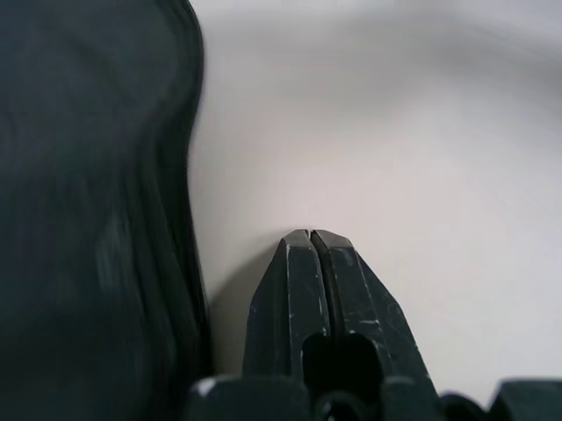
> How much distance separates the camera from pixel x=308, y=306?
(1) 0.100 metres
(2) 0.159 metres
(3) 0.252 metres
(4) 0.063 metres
4
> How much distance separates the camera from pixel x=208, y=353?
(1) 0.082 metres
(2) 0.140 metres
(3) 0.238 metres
1
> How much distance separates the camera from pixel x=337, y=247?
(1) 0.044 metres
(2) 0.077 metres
2
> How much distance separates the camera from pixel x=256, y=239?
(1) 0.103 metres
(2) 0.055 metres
1
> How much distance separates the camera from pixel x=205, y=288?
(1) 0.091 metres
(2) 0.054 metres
1
